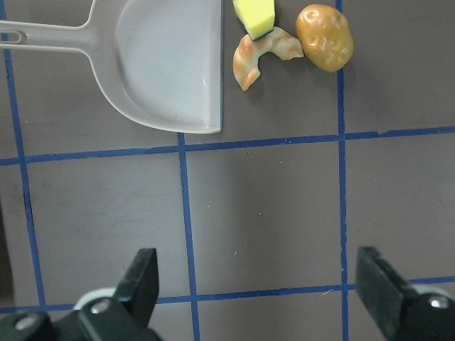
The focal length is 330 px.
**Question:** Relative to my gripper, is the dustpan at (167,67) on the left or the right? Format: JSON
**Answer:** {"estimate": "left"}

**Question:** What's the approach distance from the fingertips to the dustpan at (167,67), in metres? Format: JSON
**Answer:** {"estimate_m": 0.35}

